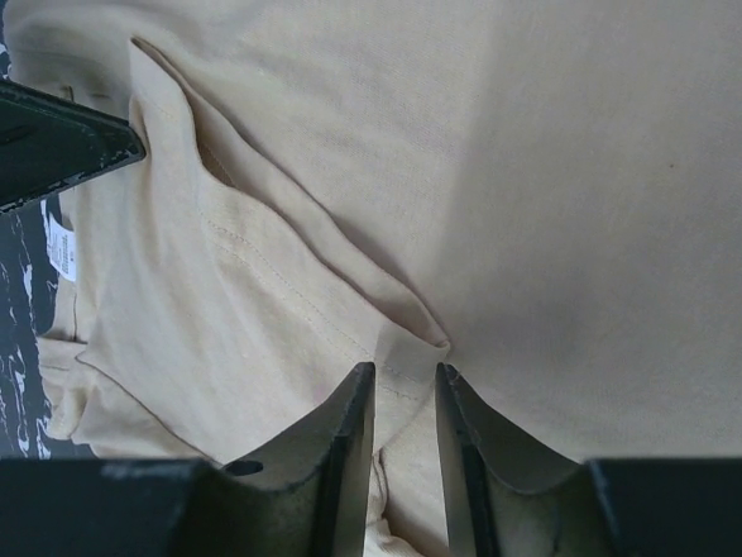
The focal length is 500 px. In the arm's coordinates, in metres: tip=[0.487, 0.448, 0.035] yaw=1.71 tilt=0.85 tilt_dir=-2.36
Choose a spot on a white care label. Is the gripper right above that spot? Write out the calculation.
White care label: pixel (60, 237)
Spot straight below the gripper: (413, 368)
Offset right in the image ≈ -0.233 m
Offset up in the image ≈ 0.032 m
Image right, in the arm's axes = (cos(yaw), sin(yaw)) = (cos(1.71), sin(1.71)) = (-0.139, 0.990)
Image up, in the arm's axes = (-sin(yaw), cos(yaw)) = (-0.990, -0.139)
Move = offset right · image right + offset up · image up = -0.233 · (-0.139, 0.990) + 0.032 · (-0.990, -0.139) = (0.001, -0.235) m
Goal = tip + move = (0.487, 0.448) + (0.001, -0.235) = (0.488, 0.213) m
Distance to move = √(0.001² + (-0.235)²) = 0.235 m
Lined up (within 0.02 m)? 0.235 ≥ 0.02, so no
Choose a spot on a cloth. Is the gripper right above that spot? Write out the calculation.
Cloth: pixel (558, 190)
Spot straight below the gripper: (413, 368)
Offset right in the image ≈ 0.040 m
Offset up in the image ≈ 0.053 m
Image right, in the arm's axes = (cos(yaw), sin(yaw)) = (cos(1.71), sin(1.71)) = (-0.139, 0.990)
Image up, in the arm's axes = (-sin(yaw), cos(yaw)) = (-0.990, -0.139)
Move = offset right · image right + offset up · image up = 0.040 · (-0.139, 0.990) + 0.053 · (-0.990, -0.139) = (-0.058, 0.032) m
Goal = tip + move = (0.487, 0.448) + (-0.058, 0.032) = (0.429, 0.480) m
Distance to move = √((-0.058)² + 0.032²) = 0.066 m
Lined up (within 0.02 m)? 0.066 ≥ 0.02, so no
